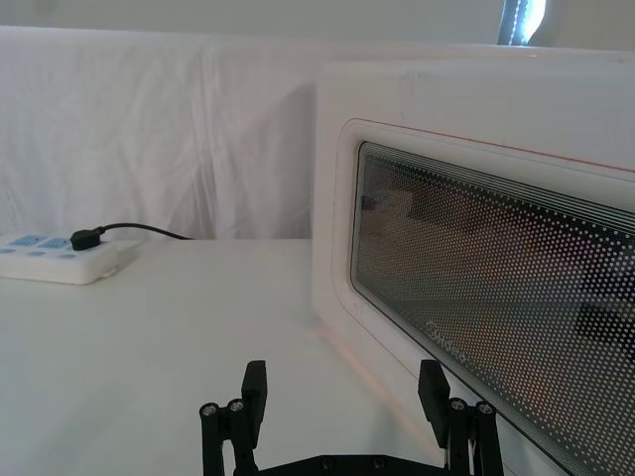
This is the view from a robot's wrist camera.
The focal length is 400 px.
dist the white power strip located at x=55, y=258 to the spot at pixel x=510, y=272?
49.5 centimetres
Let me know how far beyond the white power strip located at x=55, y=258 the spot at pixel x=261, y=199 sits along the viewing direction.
Roughly 20.2 centimetres farther from the camera.
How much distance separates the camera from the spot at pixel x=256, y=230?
Depth: 69.1 centimetres.
